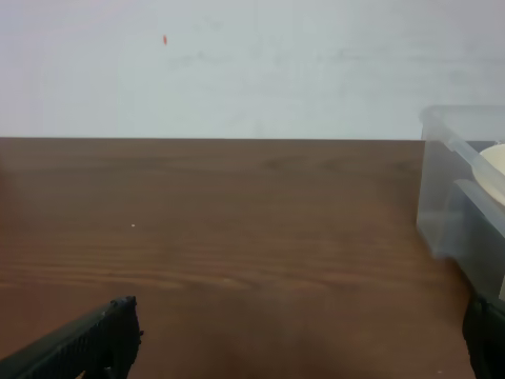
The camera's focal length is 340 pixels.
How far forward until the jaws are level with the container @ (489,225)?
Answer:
approximately 0.16 m
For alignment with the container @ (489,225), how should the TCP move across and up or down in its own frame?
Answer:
0.15 m to the right, 0.07 m down
